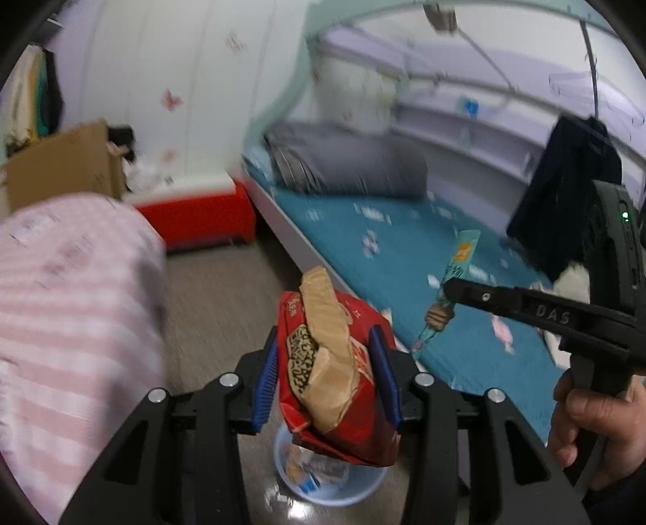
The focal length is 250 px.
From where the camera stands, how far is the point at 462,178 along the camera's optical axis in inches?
54.60

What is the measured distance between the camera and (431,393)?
0.07m

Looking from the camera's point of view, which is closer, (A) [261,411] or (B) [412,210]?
(A) [261,411]

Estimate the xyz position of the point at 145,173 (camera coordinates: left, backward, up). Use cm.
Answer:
(96.3, -100.3, 52.0)

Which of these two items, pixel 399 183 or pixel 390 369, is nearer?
pixel 390 369

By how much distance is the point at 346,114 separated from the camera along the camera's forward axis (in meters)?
1.57

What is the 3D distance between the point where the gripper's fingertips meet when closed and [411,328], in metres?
0.45

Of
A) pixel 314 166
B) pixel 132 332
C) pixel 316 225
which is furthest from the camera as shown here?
pixel 314 166

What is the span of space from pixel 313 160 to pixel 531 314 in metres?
1.07

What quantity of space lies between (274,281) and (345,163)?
675 mm

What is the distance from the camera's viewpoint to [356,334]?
0.11 meters

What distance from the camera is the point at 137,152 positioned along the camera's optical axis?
1.04 meters

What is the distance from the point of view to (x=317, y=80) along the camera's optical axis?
4.347ft

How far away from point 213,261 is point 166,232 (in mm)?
319

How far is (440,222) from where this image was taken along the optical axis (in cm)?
116.9

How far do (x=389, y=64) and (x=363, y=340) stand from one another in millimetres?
2133

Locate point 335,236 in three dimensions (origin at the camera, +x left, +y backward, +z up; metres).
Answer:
(-0.036, -0.829, 0.115)

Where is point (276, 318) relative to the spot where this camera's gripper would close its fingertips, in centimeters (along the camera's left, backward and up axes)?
(20.9, -91.3, -17.4)

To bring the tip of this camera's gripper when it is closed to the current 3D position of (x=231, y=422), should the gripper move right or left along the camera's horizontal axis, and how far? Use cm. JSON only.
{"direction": "left", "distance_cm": 2.8}

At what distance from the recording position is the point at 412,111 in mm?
1570

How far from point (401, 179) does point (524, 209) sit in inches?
26.55

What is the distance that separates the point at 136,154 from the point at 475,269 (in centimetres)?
173.4

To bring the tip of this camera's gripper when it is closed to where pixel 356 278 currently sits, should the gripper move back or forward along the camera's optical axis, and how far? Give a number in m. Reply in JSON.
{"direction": "forward", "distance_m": 0.523}

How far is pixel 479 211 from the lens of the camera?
4.404 ft

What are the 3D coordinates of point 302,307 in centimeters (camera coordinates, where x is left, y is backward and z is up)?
(1.0, -11.4, -1.7)

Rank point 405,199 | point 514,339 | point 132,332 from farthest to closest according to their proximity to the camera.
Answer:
point 405,199, point 514,339, point 132,332

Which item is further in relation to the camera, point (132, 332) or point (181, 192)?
point (181, 192)
